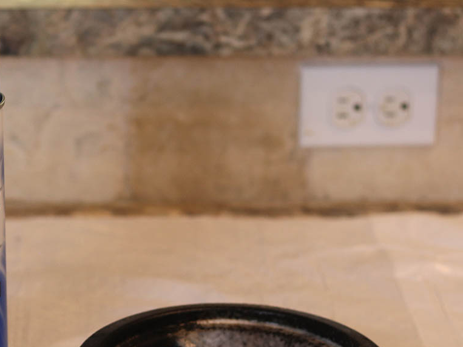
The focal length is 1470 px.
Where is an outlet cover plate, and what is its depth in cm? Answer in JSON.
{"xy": [372, 104], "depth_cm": 118.9}
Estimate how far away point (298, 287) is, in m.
1.07
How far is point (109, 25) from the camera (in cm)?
112.8
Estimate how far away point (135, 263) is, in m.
1.12
